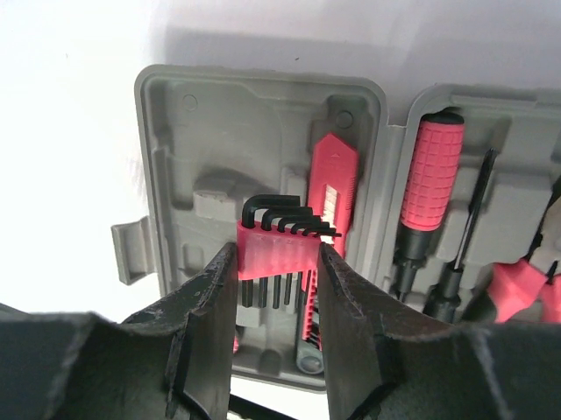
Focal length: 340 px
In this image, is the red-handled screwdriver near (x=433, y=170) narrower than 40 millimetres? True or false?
true

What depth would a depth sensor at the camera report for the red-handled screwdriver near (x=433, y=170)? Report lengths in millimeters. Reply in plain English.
153 millimetres.

